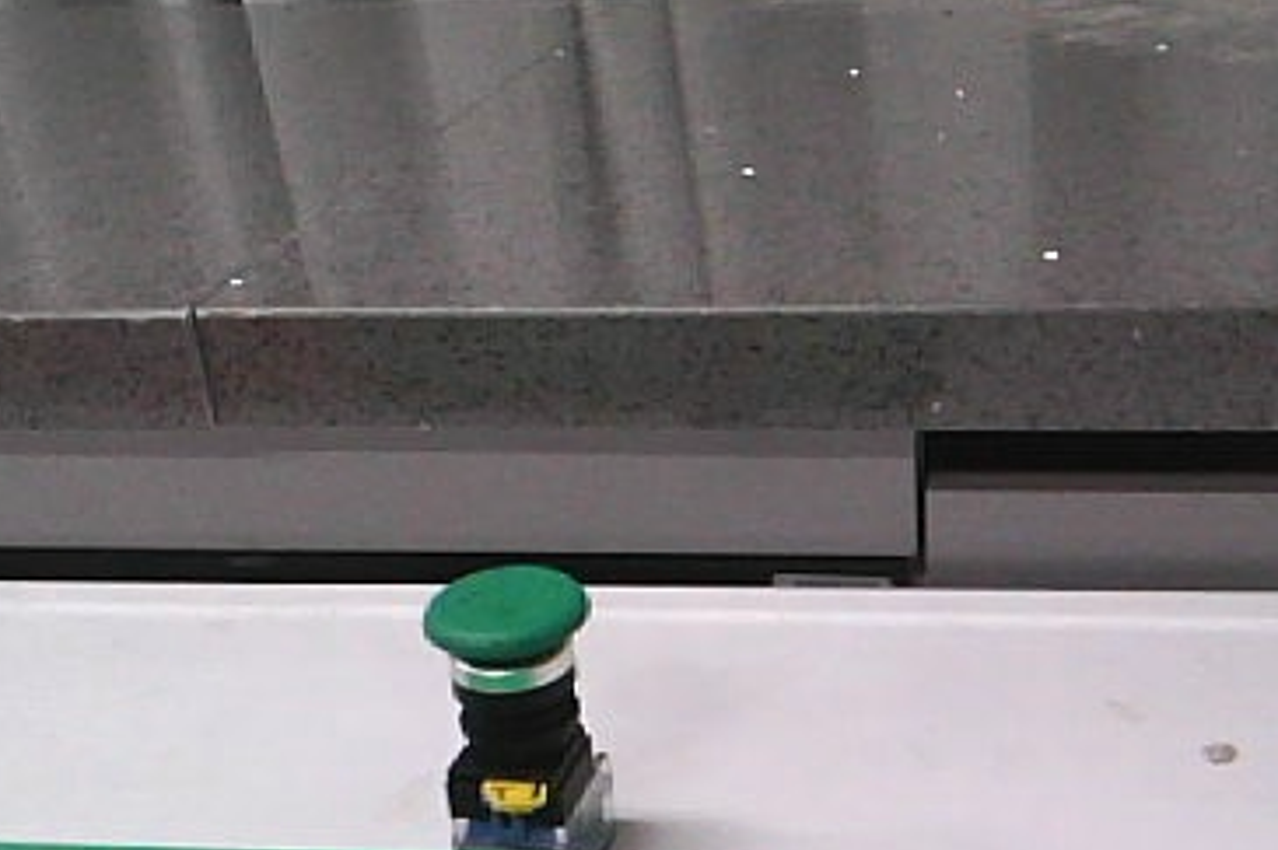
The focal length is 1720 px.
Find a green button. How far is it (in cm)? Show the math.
Position in the image: (516, 613)
Edge pixels: (424, 627), (587, 604)
Apparent span = sqrt((587 - 424)^2 + (627 - 604)^2) = 165 px
Physical span: about 3.7 cm
Depth = focal length * physical span / apparent span = 1720 * 3.7 / 165 = 38.6 cm
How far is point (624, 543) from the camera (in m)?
0.576
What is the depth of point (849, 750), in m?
0.476
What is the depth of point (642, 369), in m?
0.528
